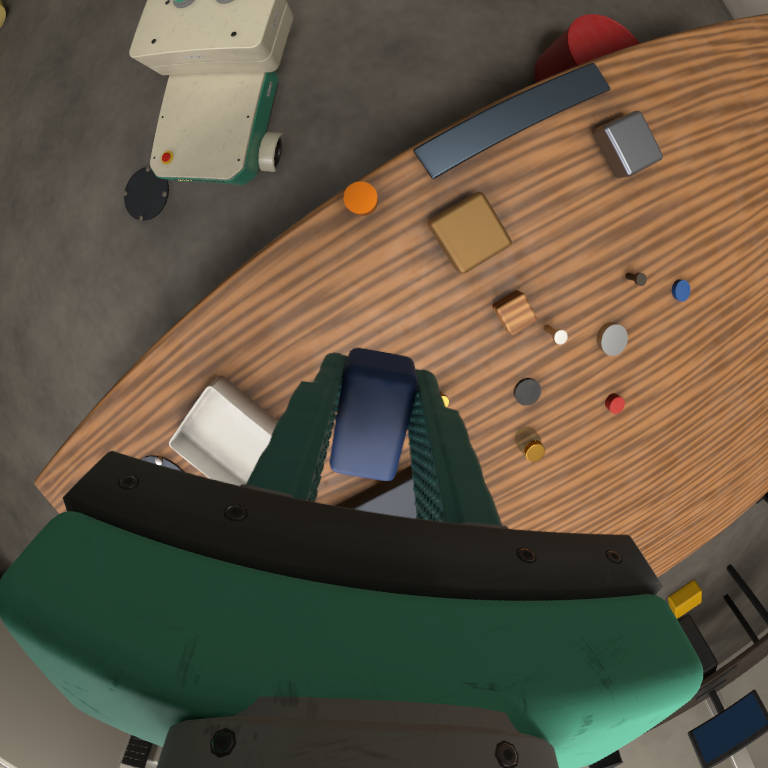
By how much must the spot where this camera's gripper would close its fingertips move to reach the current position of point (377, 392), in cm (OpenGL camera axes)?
(0.1, -0.5, 3.0)

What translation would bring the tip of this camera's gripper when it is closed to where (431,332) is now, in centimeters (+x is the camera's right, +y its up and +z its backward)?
(7.8, 8.0, -40.0)

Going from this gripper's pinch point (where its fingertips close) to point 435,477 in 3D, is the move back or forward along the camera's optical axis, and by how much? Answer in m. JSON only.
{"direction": "back", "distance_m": 0.092}

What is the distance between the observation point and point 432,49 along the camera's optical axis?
41.22 inches

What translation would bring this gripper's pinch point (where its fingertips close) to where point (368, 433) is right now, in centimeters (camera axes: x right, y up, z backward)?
(-0.4, -2.4, 2.2)

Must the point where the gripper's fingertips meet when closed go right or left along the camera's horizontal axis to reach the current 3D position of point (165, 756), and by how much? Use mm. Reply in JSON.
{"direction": "left", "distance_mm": 25}

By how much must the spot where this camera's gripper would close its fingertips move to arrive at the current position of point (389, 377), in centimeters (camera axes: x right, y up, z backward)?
(0.6, 0.2, 3.2)

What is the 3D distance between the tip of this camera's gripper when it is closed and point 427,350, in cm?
42.0

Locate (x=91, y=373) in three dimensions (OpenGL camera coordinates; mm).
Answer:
(-1380, 50, -1506)

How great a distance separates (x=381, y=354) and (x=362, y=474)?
0.201ft

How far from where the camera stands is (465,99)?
1122 millimetres

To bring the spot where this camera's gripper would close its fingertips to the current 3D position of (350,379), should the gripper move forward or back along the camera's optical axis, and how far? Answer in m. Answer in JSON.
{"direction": "back", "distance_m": 0.032}

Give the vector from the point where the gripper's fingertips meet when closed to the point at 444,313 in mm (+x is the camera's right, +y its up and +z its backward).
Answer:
(97, 108, -389)

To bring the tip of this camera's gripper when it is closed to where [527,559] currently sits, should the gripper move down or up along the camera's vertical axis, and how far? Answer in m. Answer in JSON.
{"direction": "down", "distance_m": 0.036}

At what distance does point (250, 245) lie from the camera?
132.3cm

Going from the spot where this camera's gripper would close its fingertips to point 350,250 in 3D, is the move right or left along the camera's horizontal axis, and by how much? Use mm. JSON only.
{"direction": "left", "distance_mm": 46}

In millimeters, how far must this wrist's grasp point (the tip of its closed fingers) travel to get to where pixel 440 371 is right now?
435

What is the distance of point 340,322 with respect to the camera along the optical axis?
60.3cm

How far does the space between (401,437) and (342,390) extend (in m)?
0.036

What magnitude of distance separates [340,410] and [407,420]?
0.105 ft
